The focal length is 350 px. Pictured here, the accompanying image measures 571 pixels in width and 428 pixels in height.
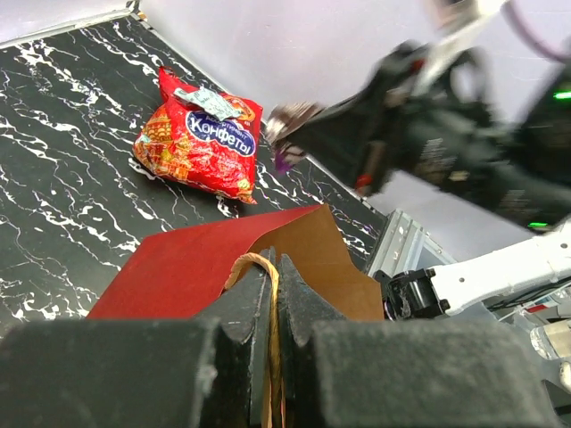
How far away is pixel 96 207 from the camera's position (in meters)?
0.48

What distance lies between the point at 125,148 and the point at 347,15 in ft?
1.41

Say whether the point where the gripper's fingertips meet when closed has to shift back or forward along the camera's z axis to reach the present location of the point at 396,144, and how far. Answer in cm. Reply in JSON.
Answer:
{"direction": "forward", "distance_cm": 8.1}

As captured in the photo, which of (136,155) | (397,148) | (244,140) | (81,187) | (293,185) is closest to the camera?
(397,148)

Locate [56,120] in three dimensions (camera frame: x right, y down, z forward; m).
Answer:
(-0.340, -0.146, 0.528)

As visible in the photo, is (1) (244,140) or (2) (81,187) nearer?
(2) (81,187)

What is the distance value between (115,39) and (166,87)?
0.21 m

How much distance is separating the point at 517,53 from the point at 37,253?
0.72m

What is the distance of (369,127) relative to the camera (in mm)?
238

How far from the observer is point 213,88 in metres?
0.73

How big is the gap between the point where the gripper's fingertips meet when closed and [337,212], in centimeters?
56.3

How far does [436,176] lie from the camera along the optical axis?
0.23 m

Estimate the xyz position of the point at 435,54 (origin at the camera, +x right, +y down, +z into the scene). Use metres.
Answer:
(0.092, -0.095, 0.203)

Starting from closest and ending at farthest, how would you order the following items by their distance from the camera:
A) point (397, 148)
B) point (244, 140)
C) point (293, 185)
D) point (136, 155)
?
point (397, 148), point (136, 155), point (244, 140), point (293, 185)

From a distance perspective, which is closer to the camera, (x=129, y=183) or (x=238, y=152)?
(x=129, y=183)

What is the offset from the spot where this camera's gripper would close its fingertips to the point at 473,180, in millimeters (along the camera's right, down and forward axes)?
(126, -42, 73)

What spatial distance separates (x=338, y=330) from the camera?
0.03 metres

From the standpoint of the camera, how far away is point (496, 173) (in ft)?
0.69

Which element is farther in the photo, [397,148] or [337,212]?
[337,212]

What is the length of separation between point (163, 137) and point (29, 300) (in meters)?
0.28

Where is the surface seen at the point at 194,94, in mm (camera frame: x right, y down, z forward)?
(-141, -205, 584)

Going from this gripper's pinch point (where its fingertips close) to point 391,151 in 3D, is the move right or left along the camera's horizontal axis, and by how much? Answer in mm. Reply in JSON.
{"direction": "right", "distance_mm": 78}

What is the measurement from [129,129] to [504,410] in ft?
2.08

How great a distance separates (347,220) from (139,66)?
0.51 metres

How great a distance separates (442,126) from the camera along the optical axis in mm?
220

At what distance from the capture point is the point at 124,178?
527 millimetres

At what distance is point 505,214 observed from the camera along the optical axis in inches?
8.74
